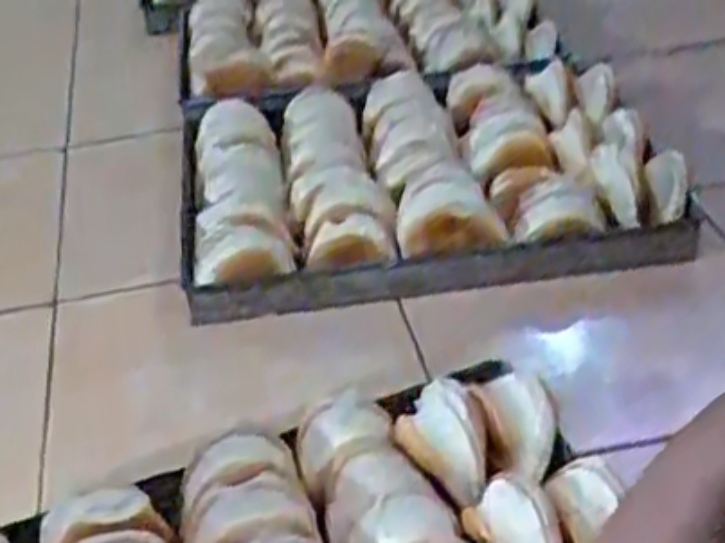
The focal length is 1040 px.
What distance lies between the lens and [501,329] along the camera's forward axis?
1.139 m

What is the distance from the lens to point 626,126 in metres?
1.306

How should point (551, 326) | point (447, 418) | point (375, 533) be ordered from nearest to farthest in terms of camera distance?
point (375, 533)
point (447, 418)
point (551, 326)

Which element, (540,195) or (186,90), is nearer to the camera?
(540,195)

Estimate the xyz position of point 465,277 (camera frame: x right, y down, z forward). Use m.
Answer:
(0.115, 0.007, 1.167)

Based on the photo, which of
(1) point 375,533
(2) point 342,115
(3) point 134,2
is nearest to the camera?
(1) point 375,533

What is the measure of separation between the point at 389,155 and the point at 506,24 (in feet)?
1.317

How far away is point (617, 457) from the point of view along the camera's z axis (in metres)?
0.857

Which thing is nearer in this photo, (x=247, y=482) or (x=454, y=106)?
(x=247, y=482)

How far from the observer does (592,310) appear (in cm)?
116.1

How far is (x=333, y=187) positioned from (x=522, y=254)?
23.8 centimetres

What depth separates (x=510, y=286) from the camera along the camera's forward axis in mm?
1167

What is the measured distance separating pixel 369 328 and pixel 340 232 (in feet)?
0.380

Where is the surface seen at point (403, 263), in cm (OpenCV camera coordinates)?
(4.6, -0.9, 116.3)

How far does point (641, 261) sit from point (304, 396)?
41.3 centimetres

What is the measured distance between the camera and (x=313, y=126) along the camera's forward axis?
1338 mm

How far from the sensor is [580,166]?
49.58 inches

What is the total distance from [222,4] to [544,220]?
28.60 inches

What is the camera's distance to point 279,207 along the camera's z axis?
1264mm

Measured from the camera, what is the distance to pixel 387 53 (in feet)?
4.961

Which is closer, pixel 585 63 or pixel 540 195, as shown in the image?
pixel 540 195

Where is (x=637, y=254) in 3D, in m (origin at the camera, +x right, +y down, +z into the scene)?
(0.310, -0.019, 1.184)

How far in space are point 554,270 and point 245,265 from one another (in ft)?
1.147
